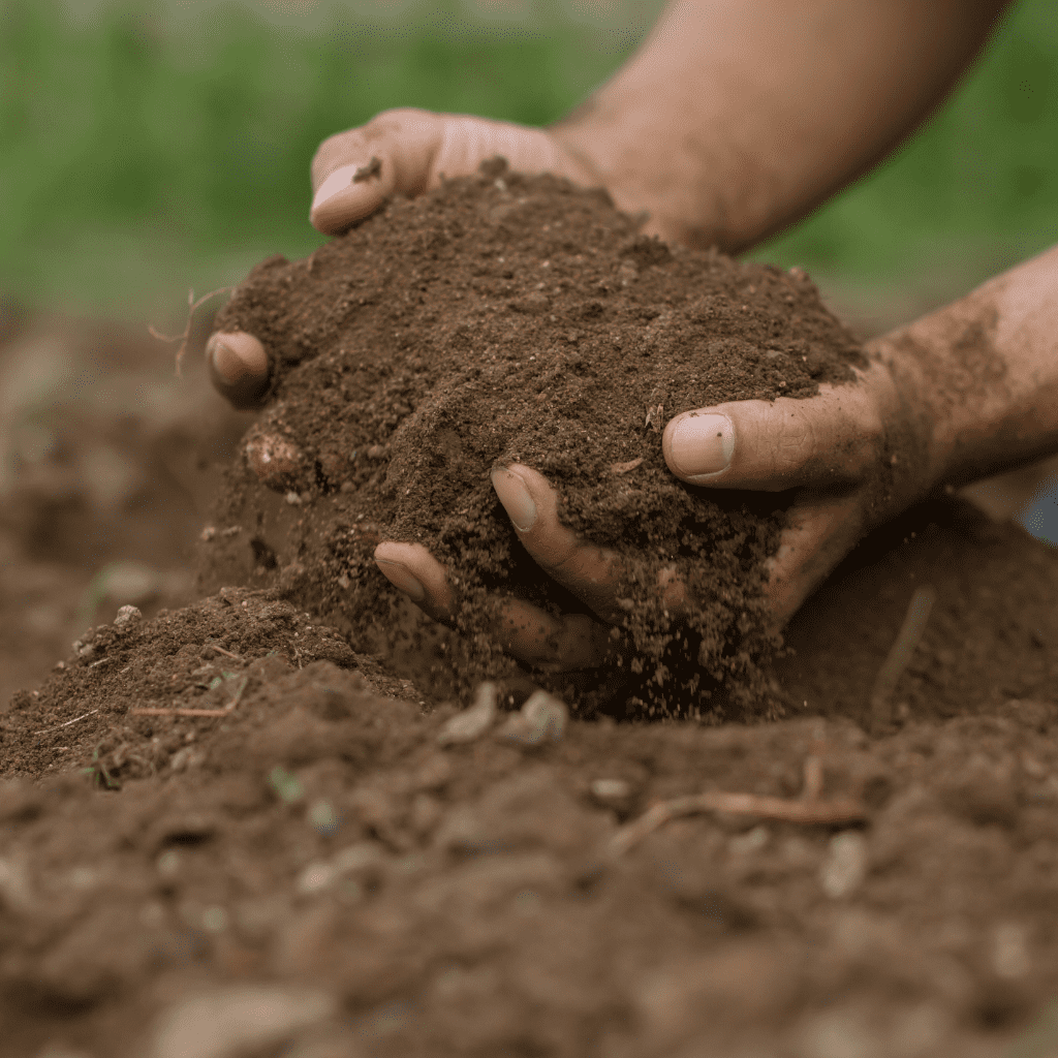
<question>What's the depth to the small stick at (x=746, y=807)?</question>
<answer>Around 344 mm.</answer>
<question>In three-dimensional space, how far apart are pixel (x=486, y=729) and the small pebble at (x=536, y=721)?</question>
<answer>Around 13 mm.</answer>
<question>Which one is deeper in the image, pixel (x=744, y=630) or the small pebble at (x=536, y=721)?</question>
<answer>Pixel (x=744, y=630).</answer>
